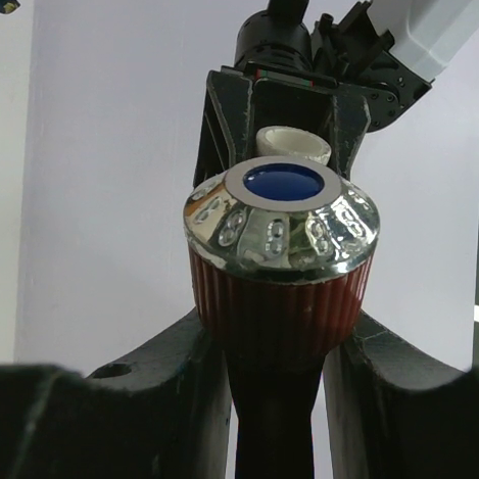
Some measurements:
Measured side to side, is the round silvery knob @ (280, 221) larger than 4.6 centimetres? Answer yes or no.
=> no
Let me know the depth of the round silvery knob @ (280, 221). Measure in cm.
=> approximately 7.7 centimetres
